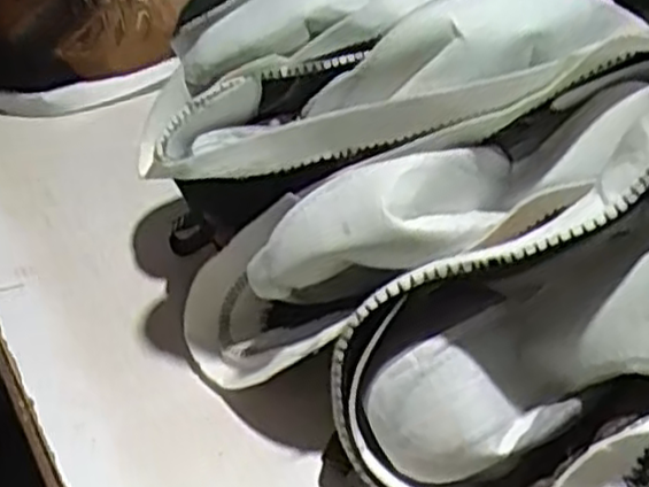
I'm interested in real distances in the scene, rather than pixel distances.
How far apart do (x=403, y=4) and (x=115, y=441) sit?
0.998 feet

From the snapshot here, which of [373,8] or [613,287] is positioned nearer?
[613,287]

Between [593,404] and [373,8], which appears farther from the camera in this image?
[373,8]

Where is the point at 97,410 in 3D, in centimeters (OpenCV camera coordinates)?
(-12.8, 9.4, 47.1)

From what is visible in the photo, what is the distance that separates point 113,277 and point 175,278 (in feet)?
0.13

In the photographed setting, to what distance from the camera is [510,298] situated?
0.40m

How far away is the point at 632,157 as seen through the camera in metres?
0.35

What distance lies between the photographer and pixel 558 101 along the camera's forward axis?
1.516 feet

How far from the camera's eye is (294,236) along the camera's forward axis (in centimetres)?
43.6

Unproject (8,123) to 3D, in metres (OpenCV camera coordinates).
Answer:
(-0.284, -0.108, 0.755)

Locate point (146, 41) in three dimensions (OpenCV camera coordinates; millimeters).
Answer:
(-184, -207, 876)

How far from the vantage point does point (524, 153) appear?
1.566 feet

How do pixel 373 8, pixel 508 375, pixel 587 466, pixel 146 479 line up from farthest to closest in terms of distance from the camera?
pixel 373 8 > pixel 146 479 > pixel 508 375 > pixel 587 466

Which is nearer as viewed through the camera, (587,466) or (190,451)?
(587,466)

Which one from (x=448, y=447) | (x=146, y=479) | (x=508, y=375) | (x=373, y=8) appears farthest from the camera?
(x=373, y=8)

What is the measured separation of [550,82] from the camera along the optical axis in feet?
1.44

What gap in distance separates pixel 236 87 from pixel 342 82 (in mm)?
61

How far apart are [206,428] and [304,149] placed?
0.537ft

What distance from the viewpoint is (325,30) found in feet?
1.62

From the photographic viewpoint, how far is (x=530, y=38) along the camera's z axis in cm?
45.8

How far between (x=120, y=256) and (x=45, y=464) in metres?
0.17

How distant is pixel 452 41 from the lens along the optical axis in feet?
1.48

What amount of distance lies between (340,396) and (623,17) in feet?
0.91
